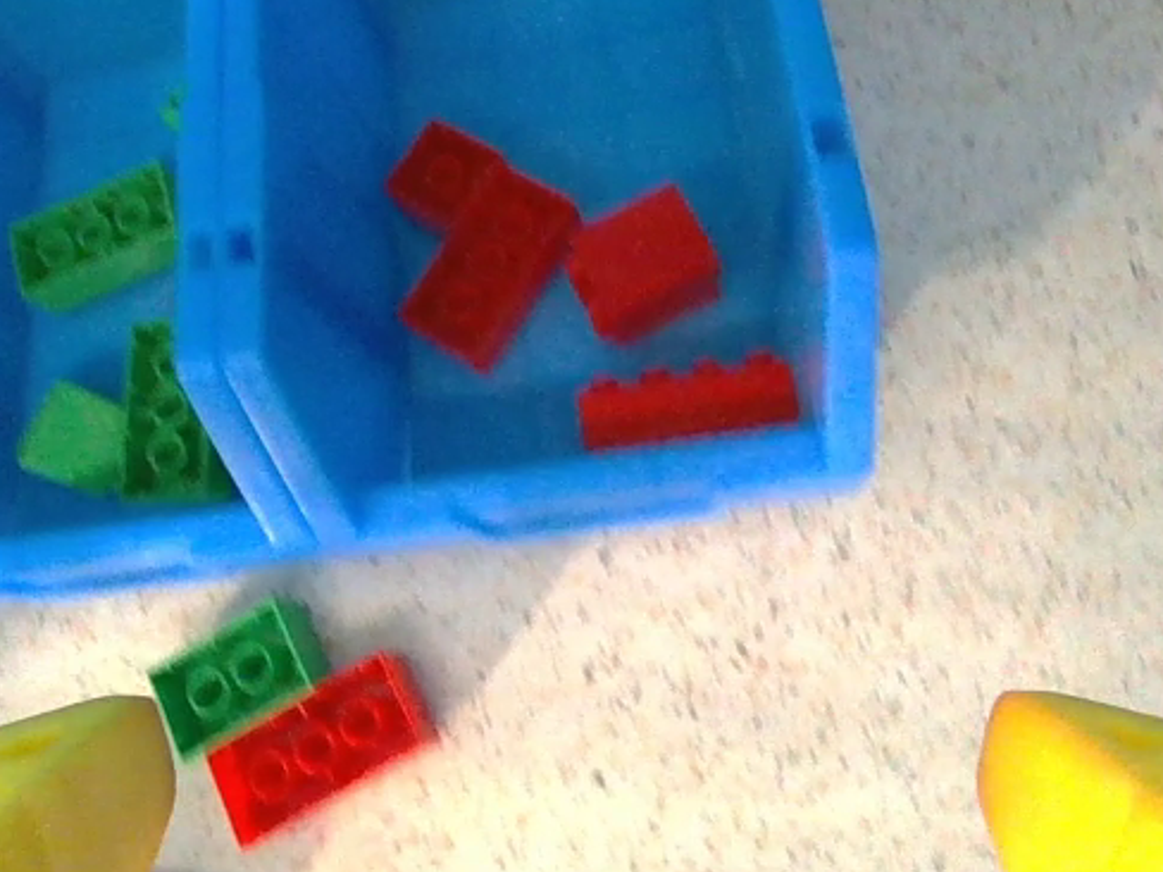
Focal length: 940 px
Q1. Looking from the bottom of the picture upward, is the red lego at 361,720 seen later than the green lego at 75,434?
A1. no

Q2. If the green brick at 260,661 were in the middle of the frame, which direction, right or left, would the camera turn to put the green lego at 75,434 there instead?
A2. left

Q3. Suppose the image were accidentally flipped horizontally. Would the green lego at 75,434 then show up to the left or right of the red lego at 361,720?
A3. right

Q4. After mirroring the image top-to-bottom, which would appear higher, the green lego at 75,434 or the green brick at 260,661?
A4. the green brick

